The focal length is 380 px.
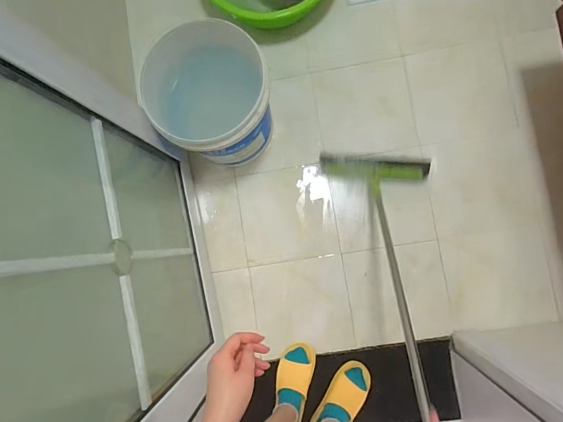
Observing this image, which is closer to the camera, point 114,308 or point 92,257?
point 92,257

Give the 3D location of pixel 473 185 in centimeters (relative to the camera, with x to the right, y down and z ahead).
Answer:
(57.2, -7.5, 113.5)

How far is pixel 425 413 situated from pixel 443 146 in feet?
2.626

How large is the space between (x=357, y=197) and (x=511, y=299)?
53.7cm

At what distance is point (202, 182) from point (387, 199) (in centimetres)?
58.0

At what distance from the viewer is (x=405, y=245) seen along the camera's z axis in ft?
3.715

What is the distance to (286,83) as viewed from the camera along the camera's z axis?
46.46 inches

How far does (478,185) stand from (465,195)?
4.6cm

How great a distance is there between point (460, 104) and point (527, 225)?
0.411 m

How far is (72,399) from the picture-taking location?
743 mm

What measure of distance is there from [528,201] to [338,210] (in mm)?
545

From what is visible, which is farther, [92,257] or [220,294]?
[220,294]

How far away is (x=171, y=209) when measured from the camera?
41.58 inches

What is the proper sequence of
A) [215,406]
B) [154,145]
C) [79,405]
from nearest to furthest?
[215,406] < [79,405] < [154,145]

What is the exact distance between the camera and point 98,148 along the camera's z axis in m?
0.712

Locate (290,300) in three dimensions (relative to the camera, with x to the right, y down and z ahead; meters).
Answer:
(0.029, 0.285, 1.184)

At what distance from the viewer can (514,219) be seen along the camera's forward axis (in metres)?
1.123

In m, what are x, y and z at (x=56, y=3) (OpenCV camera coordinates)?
(-0.622, -0.574, 1.033)

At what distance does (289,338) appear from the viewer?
116.8 centimetres

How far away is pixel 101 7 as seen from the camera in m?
1.213

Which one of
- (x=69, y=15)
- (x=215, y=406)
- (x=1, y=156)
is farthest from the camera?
(x=69, y=15)

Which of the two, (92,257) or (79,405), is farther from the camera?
(79,405)

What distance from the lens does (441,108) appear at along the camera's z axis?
118.0cm
